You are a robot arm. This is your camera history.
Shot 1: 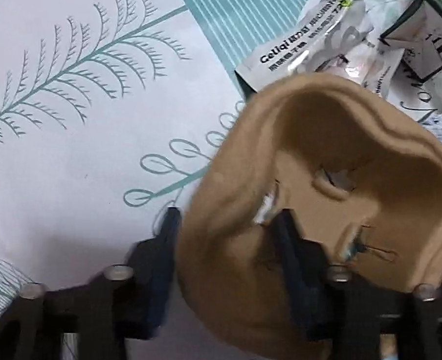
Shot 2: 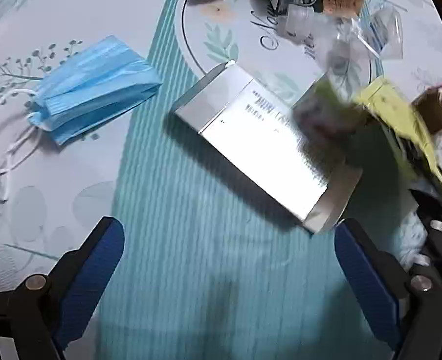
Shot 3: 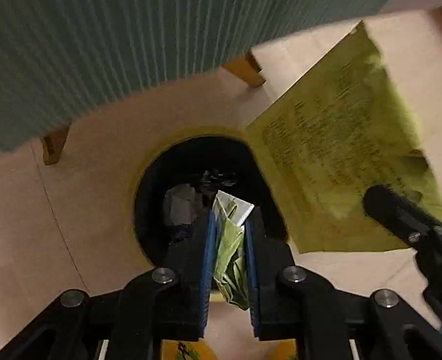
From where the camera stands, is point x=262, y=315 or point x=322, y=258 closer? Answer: Point x=262, y=315
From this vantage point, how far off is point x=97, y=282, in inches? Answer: 24.2 in
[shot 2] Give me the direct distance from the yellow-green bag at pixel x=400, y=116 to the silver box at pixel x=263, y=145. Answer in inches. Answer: 3.9 in
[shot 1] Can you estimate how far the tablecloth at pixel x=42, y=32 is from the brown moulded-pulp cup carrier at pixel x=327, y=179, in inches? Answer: 6.7 in
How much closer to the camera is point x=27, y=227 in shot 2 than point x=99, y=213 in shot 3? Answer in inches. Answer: 18.2 in
